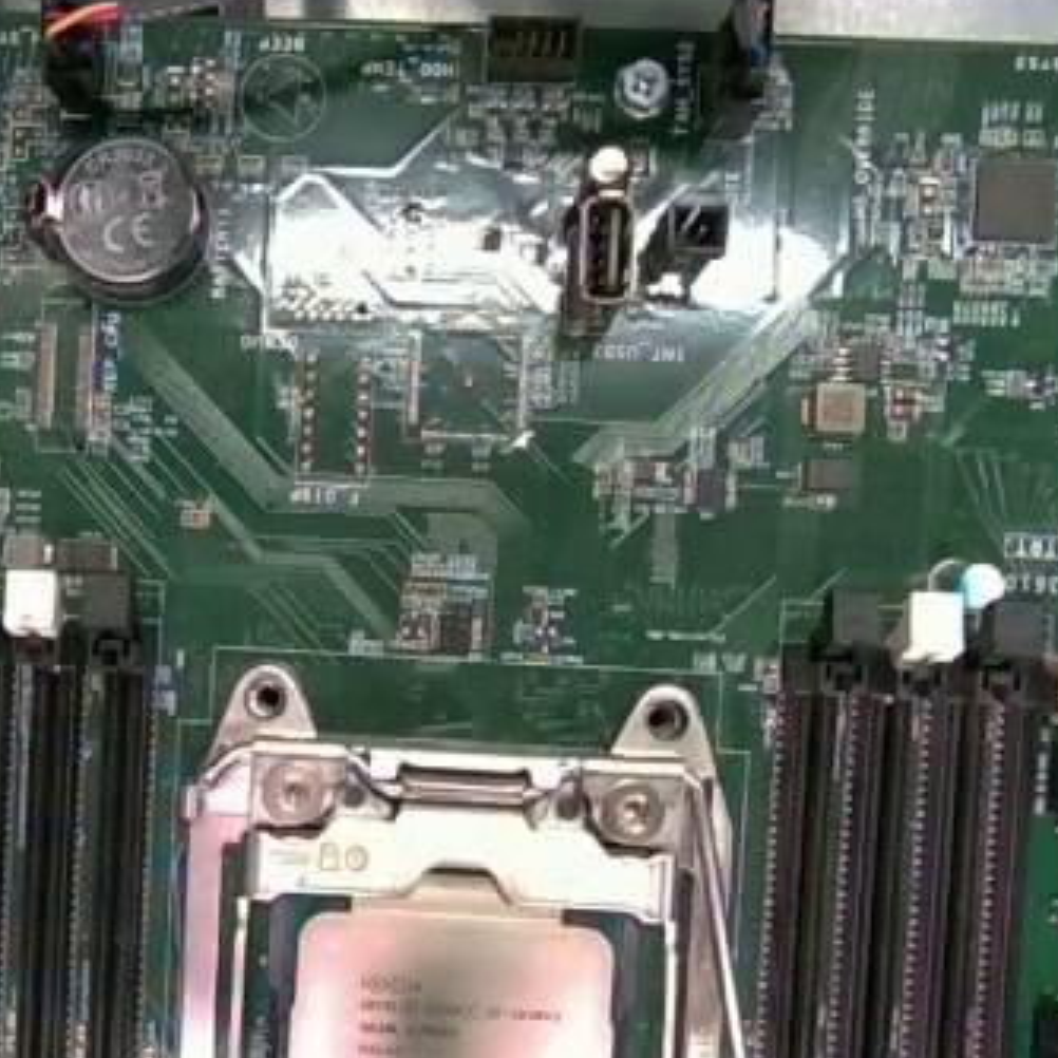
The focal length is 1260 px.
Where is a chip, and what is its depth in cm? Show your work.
Location: (1018, 188)
Endpoints: (1016, 159), (1016, 242)
Size in the image = 242 - 159 = 83 px
True size ≈ 1.1 cm
Depth = focal length * true size / size in the image = 1260 * 1.1 / 83 = 16.7 cm
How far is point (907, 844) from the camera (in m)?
0.170
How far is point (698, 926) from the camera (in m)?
0.172
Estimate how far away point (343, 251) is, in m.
0.176
